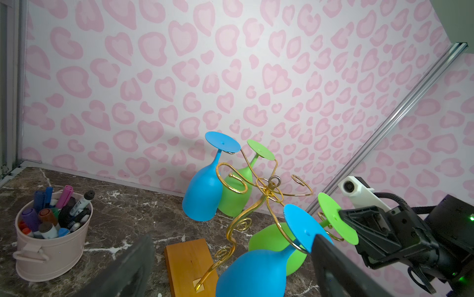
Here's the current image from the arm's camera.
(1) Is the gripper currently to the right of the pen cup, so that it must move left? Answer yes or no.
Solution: Yes.
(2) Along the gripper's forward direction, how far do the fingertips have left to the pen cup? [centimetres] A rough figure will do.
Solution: 10 cm.
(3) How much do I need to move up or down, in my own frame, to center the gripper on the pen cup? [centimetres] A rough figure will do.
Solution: Down: 18 cm.
